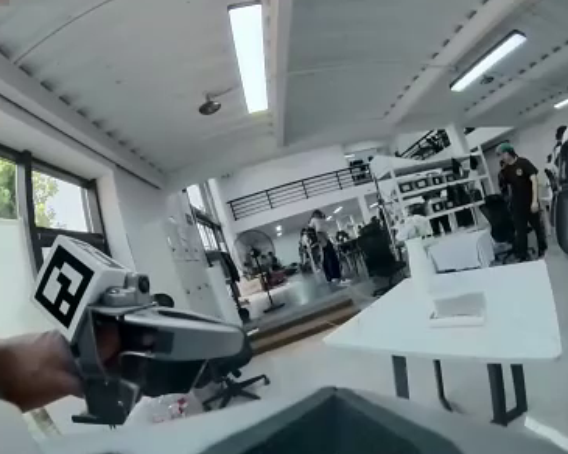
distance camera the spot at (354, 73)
It's about 254.2 cm away.
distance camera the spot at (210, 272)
It's about 324.2 cm away.
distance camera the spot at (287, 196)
It's about 479.8 cm away.
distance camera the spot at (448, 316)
It's about 52.2 cm away.
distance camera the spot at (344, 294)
It's about 340.7 cm away.
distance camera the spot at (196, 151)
It's about 332.9 cm away.
